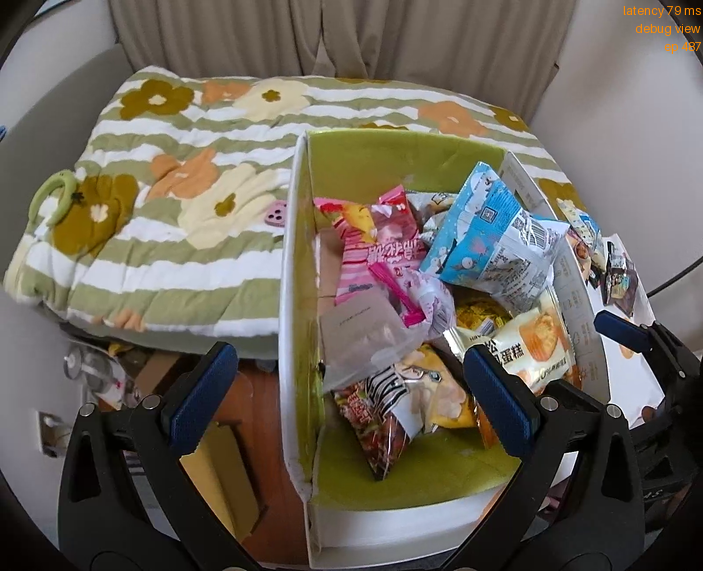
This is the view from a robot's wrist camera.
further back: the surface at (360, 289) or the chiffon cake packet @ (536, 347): the surface at (360, 289)
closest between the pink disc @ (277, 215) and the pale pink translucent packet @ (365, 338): the pale pink translucent packet
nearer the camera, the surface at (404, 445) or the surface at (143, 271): the surface at (404, 445)
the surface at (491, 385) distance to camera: 8.1 centimeters
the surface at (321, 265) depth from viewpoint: 32.4 centimeters
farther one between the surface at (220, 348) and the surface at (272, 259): the surface at (272, 259)
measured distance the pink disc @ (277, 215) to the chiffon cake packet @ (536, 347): 57.1 centimeters
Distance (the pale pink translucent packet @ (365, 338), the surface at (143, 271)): 57.1 centimeters
